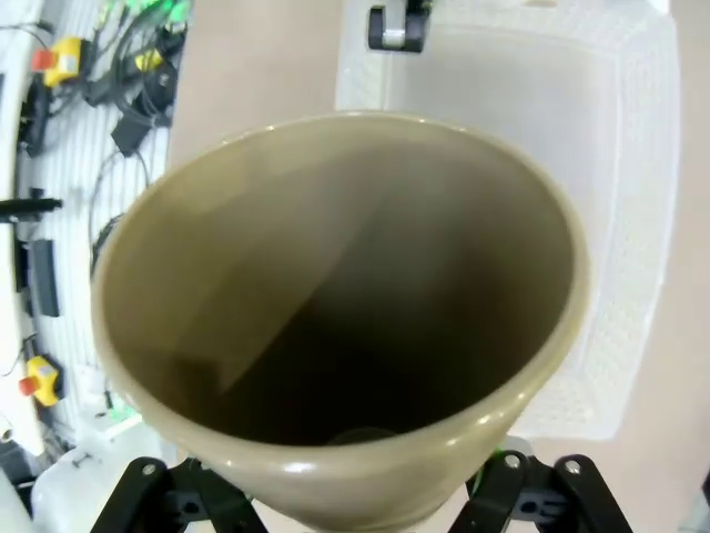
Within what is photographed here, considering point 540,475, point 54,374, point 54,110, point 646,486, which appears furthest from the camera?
point 54,374

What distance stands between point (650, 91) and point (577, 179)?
9.4 cm

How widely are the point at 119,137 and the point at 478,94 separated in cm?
52.1

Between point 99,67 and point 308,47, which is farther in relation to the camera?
point 99,67

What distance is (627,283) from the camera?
26.7 centimetres

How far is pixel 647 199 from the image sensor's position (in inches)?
9.64

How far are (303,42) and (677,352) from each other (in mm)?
423

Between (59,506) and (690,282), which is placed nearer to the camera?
(690,282)

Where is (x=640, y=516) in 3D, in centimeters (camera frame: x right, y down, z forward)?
(29.9, 24.7, 29.6)

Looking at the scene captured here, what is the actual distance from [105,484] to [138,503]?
56.0 centimetres

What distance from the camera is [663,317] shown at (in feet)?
0.88

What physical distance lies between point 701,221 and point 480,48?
0.773ft

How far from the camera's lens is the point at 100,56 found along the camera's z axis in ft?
1.55

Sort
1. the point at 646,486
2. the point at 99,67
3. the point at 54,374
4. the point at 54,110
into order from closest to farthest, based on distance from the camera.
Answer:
the point at 646,486 < the point at 99,67 < the point at 54,110 < the point at 54,374

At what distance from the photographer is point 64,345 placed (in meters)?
0.65

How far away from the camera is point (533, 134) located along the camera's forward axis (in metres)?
0.28

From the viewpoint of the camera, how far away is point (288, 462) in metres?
0.05

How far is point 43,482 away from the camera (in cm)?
39.5

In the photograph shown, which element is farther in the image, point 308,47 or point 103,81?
point 103,81

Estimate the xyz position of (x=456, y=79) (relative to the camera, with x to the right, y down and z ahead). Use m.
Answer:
(0.078, -0.159, 0.283)

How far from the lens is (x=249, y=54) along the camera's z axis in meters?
0.32

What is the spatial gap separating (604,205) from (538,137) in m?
0.07

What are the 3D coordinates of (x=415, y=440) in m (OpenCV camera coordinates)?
(0.008, 0.021, 0.050)
